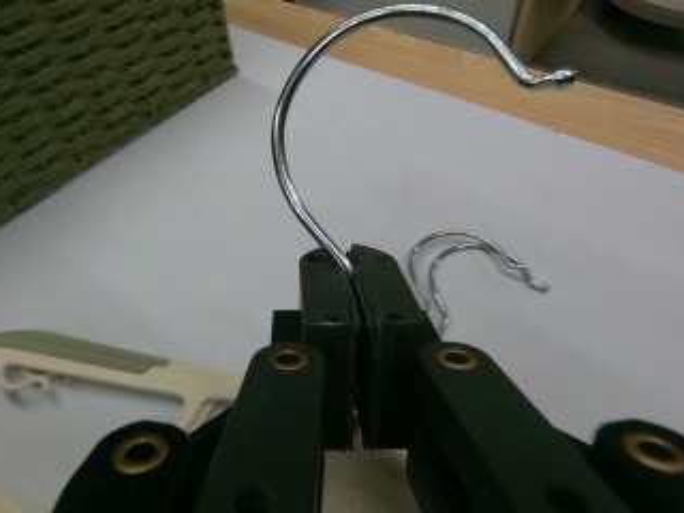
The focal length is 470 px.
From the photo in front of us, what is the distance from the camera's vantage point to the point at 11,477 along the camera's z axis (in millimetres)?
174

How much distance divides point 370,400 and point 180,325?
15.6cm

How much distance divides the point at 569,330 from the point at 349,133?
0.173 metres

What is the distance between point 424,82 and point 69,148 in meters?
0.263

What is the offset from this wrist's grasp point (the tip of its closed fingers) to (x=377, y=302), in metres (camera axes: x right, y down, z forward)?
(0.007, 0.002, -0.026)

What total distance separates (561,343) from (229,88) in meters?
0.279

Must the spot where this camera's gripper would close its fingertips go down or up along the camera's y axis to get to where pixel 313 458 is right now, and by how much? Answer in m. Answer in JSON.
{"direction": "down", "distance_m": 0.016}

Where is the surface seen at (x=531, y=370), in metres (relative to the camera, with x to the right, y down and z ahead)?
(0.078, 0.047, 0.199)

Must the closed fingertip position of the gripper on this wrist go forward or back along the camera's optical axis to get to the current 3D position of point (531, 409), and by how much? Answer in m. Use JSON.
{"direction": "back", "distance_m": 0.048}

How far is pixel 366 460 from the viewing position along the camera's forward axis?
6.97 inches

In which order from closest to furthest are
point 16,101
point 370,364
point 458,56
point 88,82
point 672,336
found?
point 370,364 < point 672,336 < point 16,101 < point 88,82 < point 458,56

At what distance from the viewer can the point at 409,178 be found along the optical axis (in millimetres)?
274

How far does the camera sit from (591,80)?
1.403 metres

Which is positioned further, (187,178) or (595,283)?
(187,178)

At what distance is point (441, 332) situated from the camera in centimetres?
21.0

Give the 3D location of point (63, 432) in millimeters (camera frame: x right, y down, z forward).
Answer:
(-117, 74, 185)

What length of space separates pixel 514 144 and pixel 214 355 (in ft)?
0.698

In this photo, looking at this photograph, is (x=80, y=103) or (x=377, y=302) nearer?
(x=377, y=302)

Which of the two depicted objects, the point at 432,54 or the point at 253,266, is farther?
the point at 432,54

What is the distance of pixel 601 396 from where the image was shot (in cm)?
19.1

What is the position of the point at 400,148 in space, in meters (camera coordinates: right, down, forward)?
(0.036, -0.067, 0.292)

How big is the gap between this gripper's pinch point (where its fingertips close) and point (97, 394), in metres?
0.145

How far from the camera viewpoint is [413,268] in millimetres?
234

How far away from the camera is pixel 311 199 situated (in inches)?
10.49

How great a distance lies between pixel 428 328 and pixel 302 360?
0.024m

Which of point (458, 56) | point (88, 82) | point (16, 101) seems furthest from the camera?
point (458, 56)

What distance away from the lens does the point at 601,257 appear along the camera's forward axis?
0.234 meters
